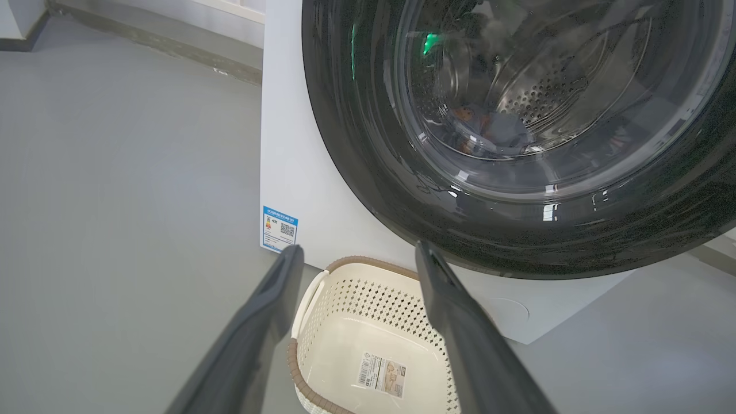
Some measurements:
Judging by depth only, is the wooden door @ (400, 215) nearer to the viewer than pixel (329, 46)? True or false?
not in view
Camera-to-glossy washing machine door @ (356, 149) range? Use metres.
about 0.341 metres
